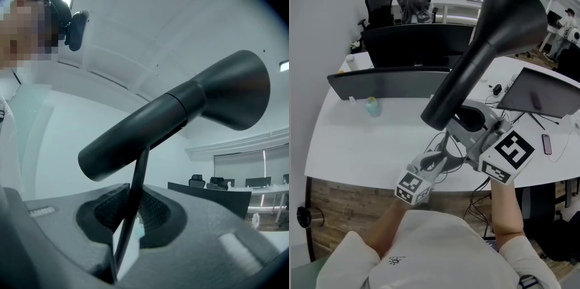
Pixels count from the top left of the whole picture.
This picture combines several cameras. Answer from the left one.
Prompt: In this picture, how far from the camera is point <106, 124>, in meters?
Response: I'd say 1.610 meters.

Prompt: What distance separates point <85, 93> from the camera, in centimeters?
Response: 147.4 centimeters or so.

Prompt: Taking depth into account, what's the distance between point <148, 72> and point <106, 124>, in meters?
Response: Looks like 1.579 meters.

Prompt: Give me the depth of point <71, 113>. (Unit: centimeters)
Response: I'd say 120.1 centimeters.

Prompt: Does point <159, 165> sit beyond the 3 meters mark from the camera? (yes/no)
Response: No

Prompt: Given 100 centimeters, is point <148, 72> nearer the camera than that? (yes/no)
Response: No

